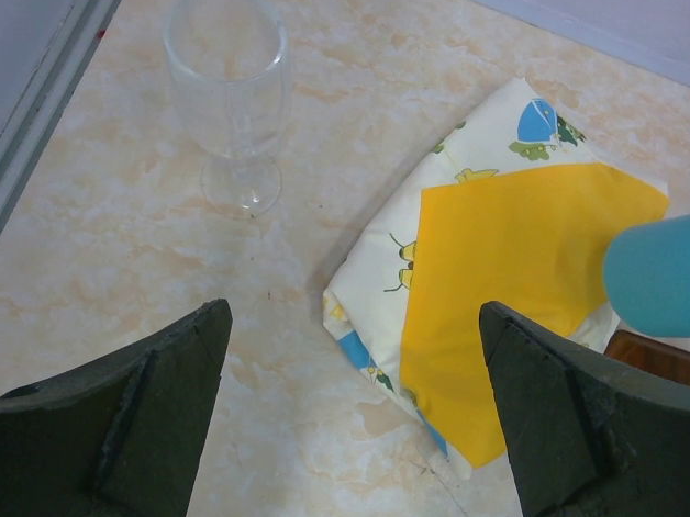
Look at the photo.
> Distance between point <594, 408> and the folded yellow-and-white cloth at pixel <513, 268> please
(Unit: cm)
About 29.4 cm.
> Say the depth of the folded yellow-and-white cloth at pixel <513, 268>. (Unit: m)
Roughly 0.355 m from the viewpoint.
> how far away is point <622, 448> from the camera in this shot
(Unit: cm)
It's 6.9 cm away.
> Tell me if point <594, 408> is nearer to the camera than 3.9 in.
yes
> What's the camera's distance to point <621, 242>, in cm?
Approximately 28.9 cm.
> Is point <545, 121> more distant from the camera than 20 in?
no
